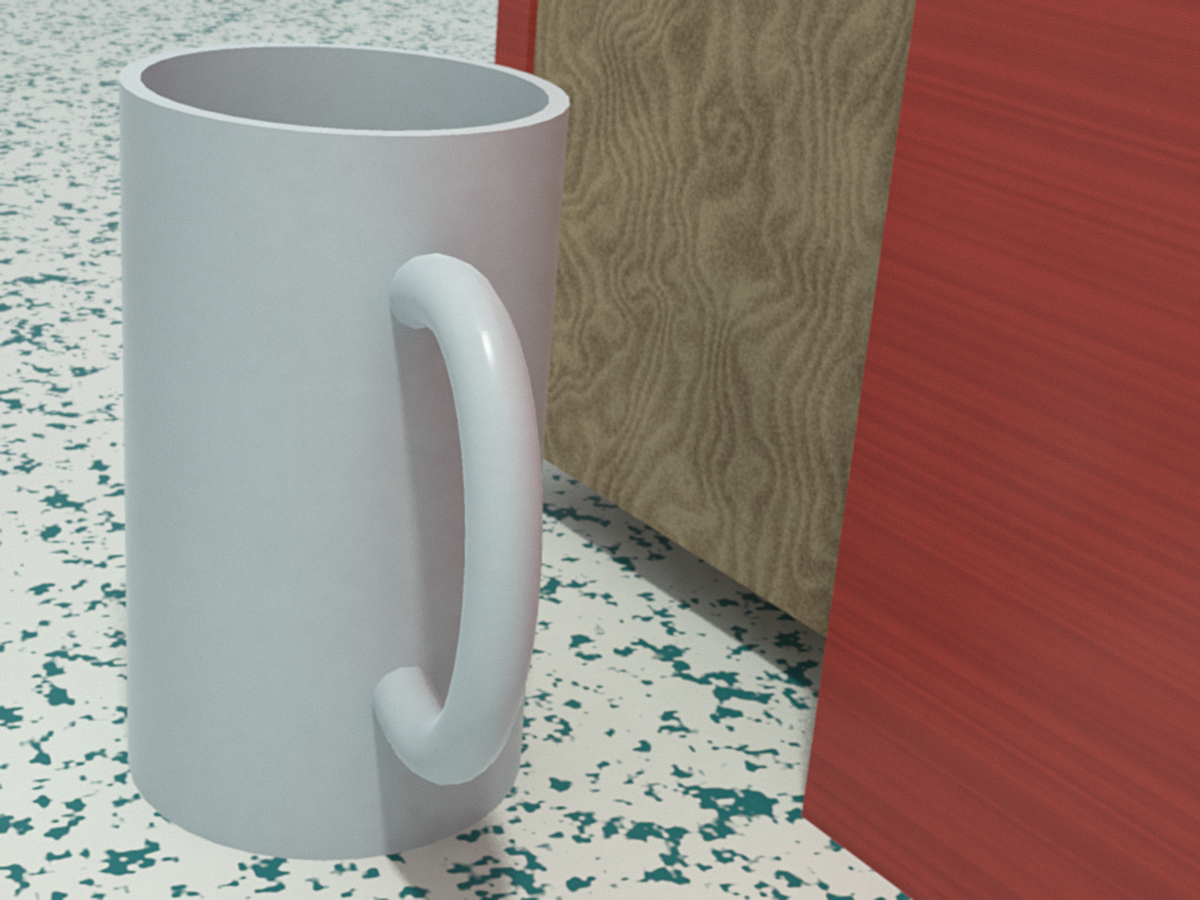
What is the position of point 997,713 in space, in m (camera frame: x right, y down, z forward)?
(0.057, 0.038, 0.273)

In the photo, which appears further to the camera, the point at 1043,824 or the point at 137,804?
the point at 137,804

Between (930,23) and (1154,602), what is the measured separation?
3.35 inches

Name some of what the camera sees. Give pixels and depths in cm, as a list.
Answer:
- mug (333,436): 26.5 cm

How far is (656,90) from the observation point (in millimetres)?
357

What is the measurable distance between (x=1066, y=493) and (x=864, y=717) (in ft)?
0.194

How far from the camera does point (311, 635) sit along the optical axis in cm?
27.7

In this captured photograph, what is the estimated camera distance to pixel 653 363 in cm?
37.1

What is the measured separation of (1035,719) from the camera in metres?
0.267

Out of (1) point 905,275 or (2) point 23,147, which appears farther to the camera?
(2) point 23,147

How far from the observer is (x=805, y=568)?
1.124ft

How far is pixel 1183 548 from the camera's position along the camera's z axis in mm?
241

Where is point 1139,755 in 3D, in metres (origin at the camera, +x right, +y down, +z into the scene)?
(0.072, 0.041, 0.252)

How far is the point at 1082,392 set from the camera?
250mm

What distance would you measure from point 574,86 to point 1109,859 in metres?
0.191

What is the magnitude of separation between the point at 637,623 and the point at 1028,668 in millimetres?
121

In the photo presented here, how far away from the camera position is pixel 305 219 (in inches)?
9.97

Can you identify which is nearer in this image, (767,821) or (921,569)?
(921,569)
